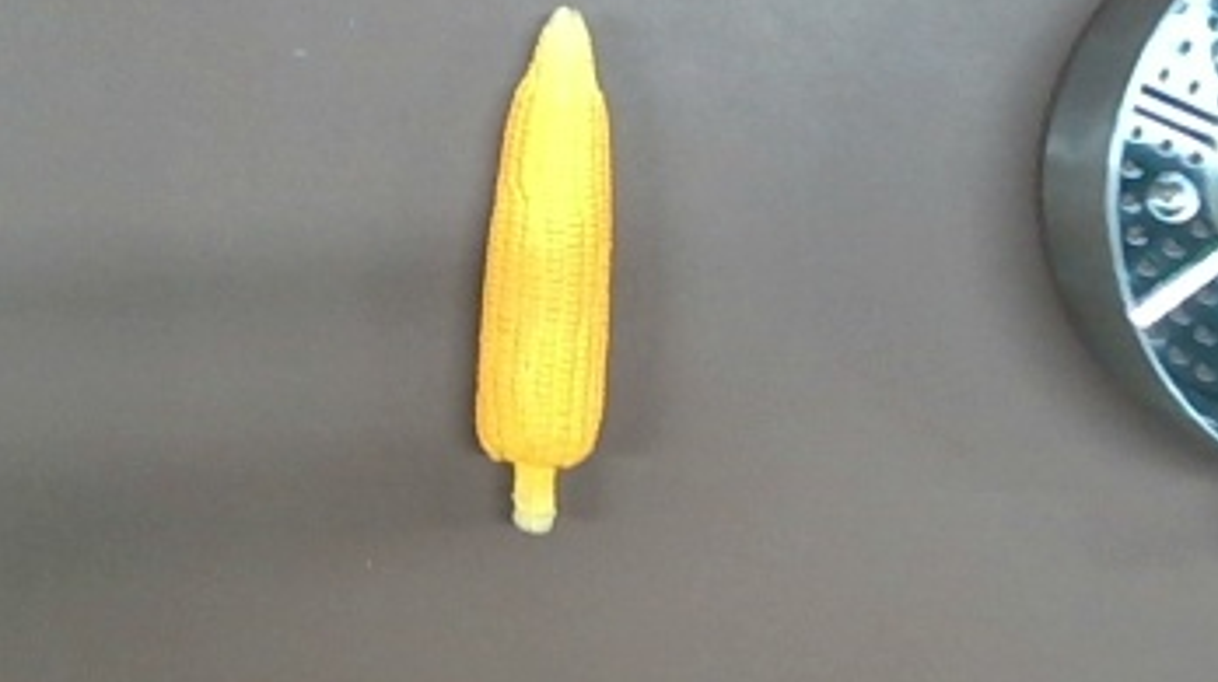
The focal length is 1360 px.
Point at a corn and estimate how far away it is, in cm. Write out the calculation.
Position in the image: (544, 337)
Edge pixels: (531, 530), (566, 10)
Apparent size = √((566 - 531)² + (530 - 10)²) = 521 px
Real size ≈ 20.9 cm
Depth = focal length · real size / apparent size = 1360 · 20.9 / 521 = 54.6 cm
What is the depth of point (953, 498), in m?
0.578
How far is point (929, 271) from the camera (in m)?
0.563
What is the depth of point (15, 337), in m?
0.566
